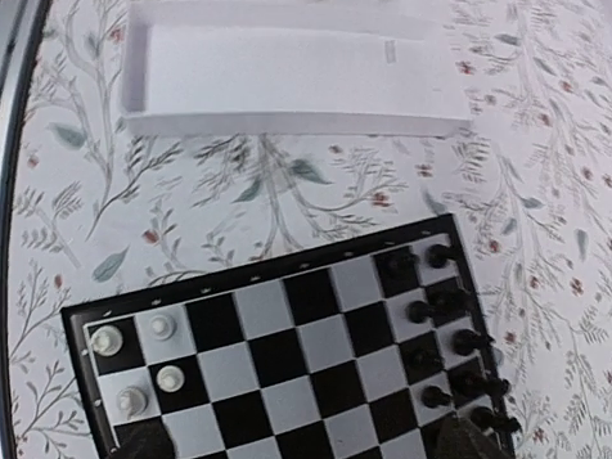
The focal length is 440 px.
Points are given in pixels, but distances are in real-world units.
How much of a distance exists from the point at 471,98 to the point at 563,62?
18.3 centimetres

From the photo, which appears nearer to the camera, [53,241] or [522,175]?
[53,241]

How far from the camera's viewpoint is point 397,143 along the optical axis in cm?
34.3

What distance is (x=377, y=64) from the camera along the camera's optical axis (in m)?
0.354

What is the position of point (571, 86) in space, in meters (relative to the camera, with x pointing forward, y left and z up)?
(0.428, -0.310, 0.164)

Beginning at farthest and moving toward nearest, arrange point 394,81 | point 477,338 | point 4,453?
point 394,81 → point 477,338 → point 4,453

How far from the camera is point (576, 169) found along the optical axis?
39.7 centimetres

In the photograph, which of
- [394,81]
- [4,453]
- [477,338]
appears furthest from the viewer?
[394,81]

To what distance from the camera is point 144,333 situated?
9.73 inches

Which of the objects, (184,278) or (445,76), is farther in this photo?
(445,76)

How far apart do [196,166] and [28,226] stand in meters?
0.125

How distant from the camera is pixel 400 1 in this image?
1.248ft

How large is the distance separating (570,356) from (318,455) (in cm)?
25.3

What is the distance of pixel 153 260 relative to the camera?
0.274 m

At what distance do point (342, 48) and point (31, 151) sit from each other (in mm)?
260

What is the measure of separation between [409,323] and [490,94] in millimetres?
240

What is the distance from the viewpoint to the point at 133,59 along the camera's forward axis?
11.75 inches

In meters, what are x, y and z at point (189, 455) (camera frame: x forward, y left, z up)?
(0.236, 0.070, -0.138)

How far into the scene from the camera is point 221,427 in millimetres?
245

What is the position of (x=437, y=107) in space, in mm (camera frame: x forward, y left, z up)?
(360, -115, 106)

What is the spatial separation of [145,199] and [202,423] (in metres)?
0.150

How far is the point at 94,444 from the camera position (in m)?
0.225

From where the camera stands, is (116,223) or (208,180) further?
(208,180)
